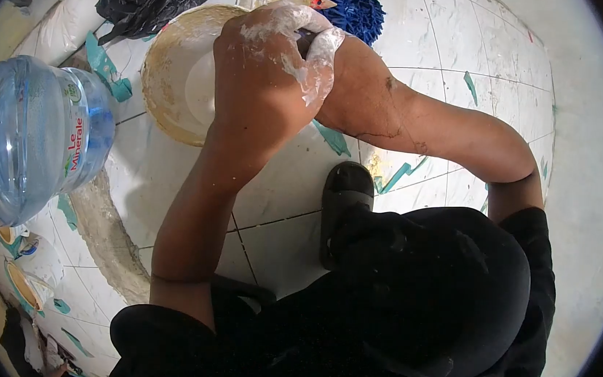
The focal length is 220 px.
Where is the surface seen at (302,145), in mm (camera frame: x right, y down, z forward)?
(3, -87, 443)

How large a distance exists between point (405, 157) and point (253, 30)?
0.50m

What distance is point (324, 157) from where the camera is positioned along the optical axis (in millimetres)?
460

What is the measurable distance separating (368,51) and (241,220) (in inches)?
16.14

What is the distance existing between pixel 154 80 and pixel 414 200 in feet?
2.03

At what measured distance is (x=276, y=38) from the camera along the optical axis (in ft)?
0.32

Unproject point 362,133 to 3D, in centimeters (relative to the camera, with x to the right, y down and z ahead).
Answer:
(4.8, -4.2, 16.8)

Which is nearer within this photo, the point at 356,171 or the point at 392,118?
the point at 392,118

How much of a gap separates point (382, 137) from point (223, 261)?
455 mm

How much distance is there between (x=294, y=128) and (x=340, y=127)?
0.06 meters

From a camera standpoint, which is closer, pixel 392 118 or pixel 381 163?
pixel 392 118

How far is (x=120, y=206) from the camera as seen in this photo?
387 mm

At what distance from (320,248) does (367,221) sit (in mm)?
127

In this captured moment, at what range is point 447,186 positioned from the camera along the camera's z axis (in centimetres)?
57.4

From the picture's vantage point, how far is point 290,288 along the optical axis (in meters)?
0.54

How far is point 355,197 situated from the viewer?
1.469ft

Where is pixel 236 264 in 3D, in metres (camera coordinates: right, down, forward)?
(-0.151, 0.182, 0.493)

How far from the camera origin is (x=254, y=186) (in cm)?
45.1

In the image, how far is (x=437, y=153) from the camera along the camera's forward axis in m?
0.16

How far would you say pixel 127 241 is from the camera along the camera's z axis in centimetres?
40.9
